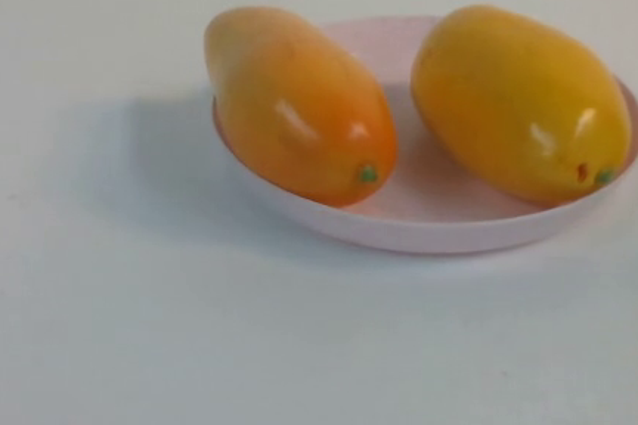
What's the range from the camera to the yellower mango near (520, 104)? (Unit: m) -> Maybe 0.338 metres.
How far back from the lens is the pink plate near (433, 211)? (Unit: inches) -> That's 14.5 inches.
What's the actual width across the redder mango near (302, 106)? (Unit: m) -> Probably around 0.061 metres.
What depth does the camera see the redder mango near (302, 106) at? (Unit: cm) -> Close to 33.0 centimetres.
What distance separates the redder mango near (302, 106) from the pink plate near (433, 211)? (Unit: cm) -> approx 7.5 centimetres
